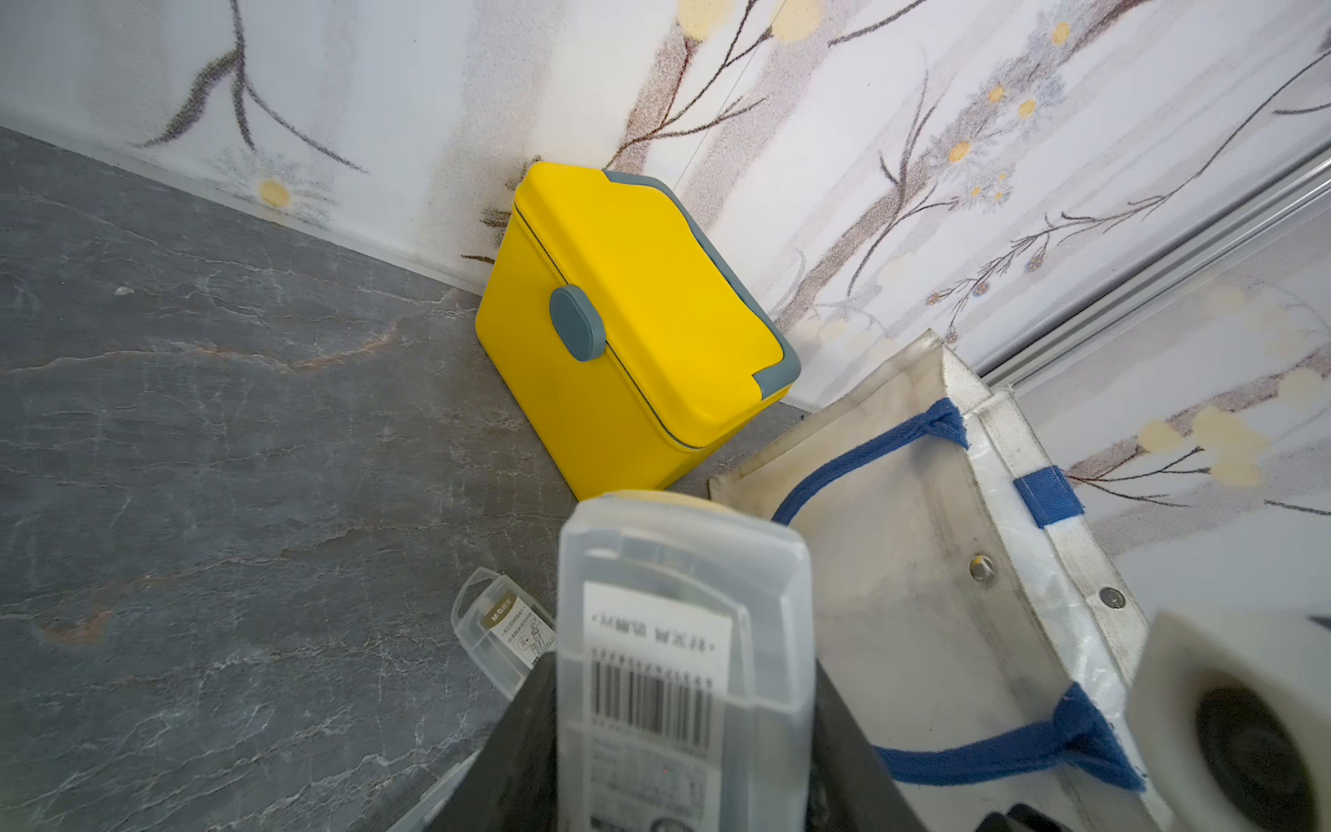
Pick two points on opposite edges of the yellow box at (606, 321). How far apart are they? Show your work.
True size: about 19.0 cm
Edges: (514, 393), (709, 242)
Size in pixels = sqrt((709 - 514)^2 + (393 - 242)^2) = 247 px
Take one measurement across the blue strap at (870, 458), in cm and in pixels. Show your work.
True size: about 11.0 cm
Edges: (788, 494), (962, 419)
Size in pixels = sqrt((962 - 788)^2 + (494 - 419)^2) = 189 px
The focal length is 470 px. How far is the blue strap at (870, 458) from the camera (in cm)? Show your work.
Distance from the camera = focal length * true size / size in pixels = 470 * 11.0 / 189 = 27.4 cm
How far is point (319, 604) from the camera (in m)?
0.243
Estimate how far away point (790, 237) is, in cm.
48.6
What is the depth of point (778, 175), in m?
0.432
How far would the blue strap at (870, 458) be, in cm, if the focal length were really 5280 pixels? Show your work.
Distance from the camera = focal length * true size / size in pixels = 5280 * 11.0 / 189 = 307.3 cm
